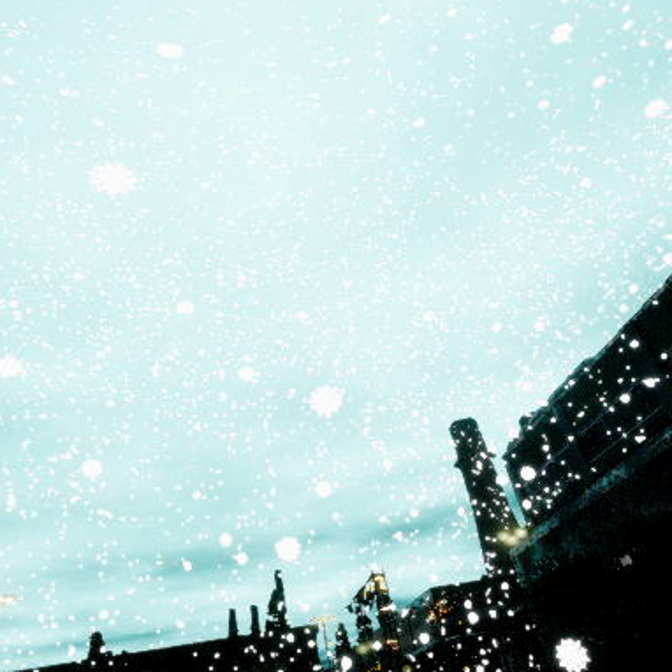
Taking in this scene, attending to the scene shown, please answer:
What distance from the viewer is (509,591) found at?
198ft

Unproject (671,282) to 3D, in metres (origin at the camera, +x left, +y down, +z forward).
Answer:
(-15.01, -2.52, 26.06)

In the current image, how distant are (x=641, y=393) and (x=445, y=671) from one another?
136 ft

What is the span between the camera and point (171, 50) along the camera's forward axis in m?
3.50

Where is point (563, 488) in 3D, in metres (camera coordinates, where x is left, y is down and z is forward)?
(-13.68, 9.06, 35.46)

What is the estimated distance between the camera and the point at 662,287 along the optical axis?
26312 mm

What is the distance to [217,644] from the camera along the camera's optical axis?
6204 centimetres

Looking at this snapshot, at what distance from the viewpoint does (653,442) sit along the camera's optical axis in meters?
6.89

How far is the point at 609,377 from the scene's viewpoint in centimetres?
3059

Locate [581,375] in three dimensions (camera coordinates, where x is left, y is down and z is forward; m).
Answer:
(-13.73, 2.10, 32.68)

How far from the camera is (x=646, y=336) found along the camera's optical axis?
91.2 ft

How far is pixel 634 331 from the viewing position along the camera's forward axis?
28263 millimetres

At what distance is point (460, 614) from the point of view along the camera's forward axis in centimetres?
5822
